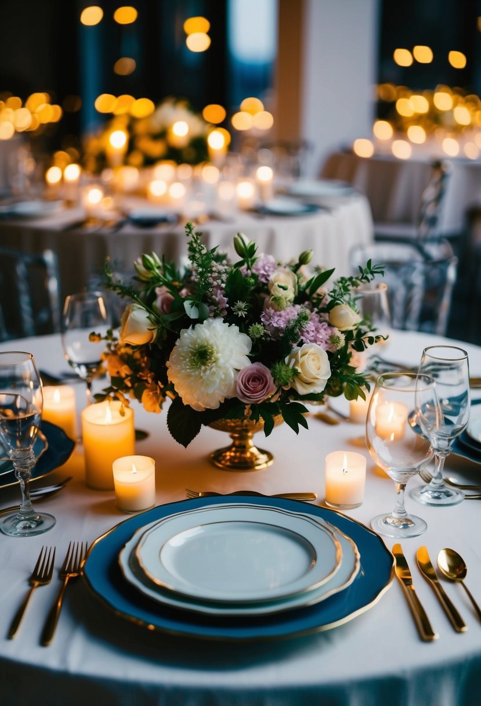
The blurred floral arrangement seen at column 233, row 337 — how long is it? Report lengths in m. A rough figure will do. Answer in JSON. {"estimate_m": 0.4}
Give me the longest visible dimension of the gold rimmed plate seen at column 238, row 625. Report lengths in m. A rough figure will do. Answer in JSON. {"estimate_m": 0.3}
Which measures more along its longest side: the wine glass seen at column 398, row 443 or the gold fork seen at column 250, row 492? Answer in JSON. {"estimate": "wine glass"}
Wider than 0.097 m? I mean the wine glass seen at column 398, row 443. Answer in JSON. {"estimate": false}
